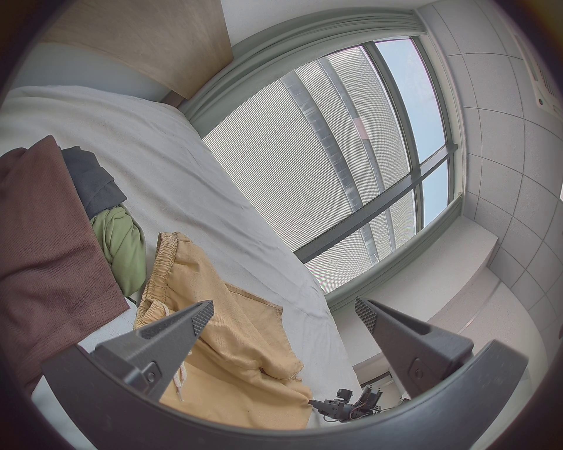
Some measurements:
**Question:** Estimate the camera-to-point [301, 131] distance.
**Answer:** 103.9 cm.

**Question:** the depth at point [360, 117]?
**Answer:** 104.1 cm.

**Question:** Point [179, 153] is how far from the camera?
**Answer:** 48.5 cm.

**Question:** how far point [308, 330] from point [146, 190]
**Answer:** 79.1 cm.

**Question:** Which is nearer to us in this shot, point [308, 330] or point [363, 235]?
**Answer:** Point [308, 330].

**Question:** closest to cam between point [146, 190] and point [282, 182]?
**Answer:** Point [146, 190].

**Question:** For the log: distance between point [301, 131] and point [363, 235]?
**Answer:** 120.1 cm.

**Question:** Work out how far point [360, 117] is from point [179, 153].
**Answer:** 136.2 cm.

